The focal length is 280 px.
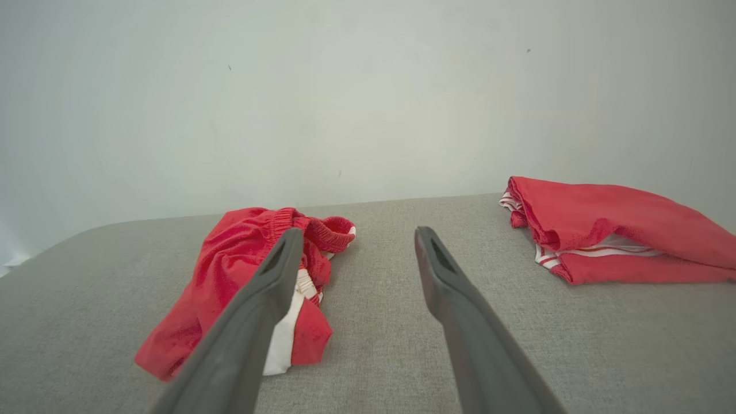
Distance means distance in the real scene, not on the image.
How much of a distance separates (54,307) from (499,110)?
0.74m

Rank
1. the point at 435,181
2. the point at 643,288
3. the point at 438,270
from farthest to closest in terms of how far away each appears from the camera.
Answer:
the point at 435,181 > the point at 643,288 > the point at 438,270

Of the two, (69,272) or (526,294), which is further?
(69,272)

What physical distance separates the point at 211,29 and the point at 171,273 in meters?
0.48

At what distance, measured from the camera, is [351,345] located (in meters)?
0.23

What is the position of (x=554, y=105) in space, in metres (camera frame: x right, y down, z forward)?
(0.351, -0.233, 0.523)

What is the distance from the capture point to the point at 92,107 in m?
0.62

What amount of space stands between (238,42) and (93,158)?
49.5 centimetres

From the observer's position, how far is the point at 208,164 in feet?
2.13

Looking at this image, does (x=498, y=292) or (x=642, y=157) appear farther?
(x=642, y=157)

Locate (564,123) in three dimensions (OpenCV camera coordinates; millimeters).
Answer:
(380, -203, 536)

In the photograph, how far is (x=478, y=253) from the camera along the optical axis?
0.30 metres

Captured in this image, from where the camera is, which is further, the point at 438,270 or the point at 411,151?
the point at 411,151

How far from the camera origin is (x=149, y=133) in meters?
0.63

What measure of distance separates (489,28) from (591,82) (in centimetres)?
21.5

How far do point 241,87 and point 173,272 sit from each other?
0.41m

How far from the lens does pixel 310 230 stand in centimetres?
25.2

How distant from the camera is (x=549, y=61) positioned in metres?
0.49

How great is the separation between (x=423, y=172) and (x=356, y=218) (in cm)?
26.3

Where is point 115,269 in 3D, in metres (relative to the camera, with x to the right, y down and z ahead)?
(-0.339, 0.055, 0.366)

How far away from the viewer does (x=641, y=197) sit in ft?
1.11

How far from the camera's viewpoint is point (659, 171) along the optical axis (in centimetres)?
55.2

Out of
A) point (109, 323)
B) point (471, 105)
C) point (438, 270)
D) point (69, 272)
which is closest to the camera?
point (438, 270)
